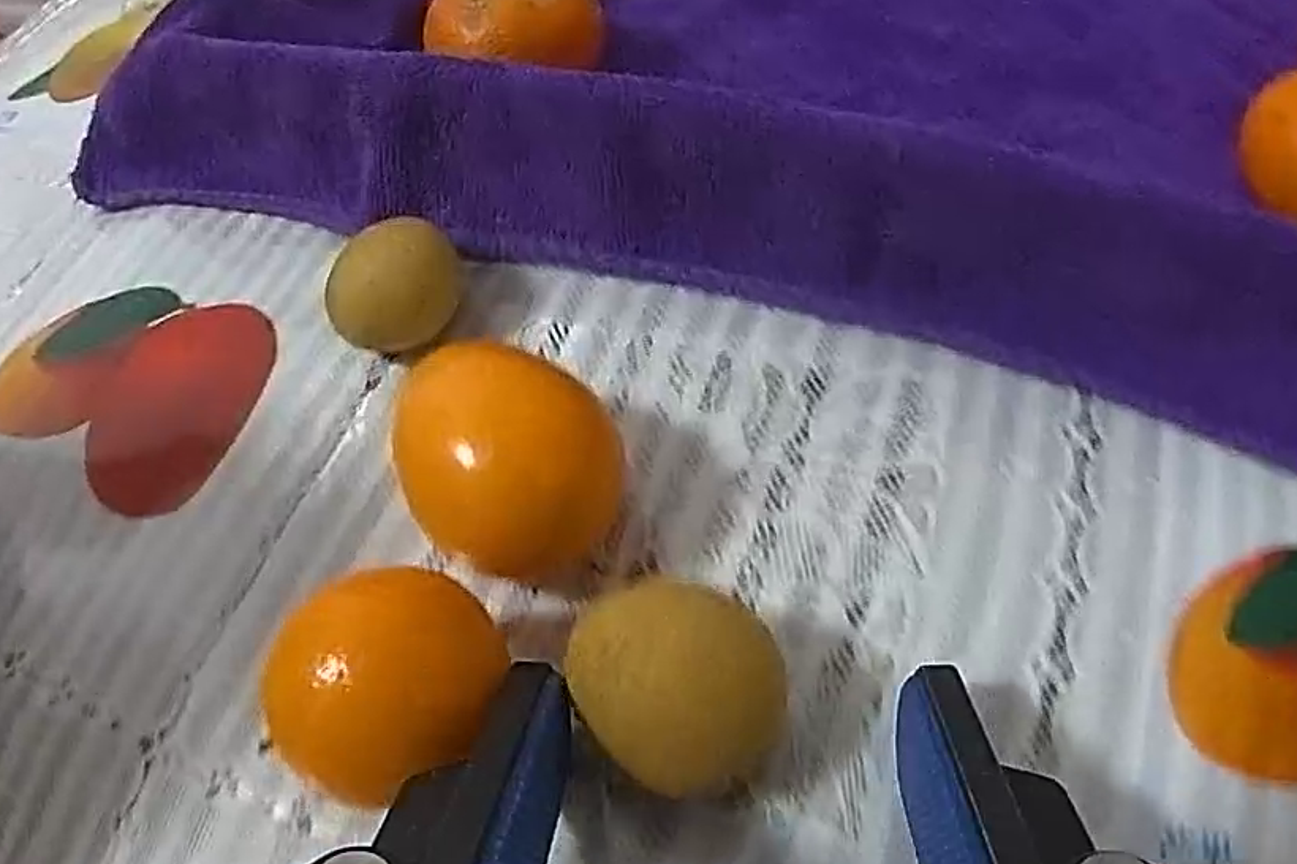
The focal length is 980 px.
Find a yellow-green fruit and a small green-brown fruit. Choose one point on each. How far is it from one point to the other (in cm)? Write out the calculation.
Yellow-green fruit: at (679, 682), depth ≈ 10.9 cm
Small green-brown fruit: at (391, 284), depth ≈ 15.9 cm
Difference in the image plane ≈ 7.6 cm
Depth difference = 15.9 - 10.9 = 5.0 cm
Total distance = sqrt(difference in the image plane^2 + depth difference^2) = sqrt(7.6^2 + 5.0^2) = 9.1 cm
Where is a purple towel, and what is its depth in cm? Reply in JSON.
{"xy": [952, 78], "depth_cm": 20.9}
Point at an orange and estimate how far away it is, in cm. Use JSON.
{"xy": [383, 679], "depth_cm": 10.5}
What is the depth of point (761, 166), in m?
0.152
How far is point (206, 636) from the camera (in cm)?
13.8
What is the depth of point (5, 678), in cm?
13.2
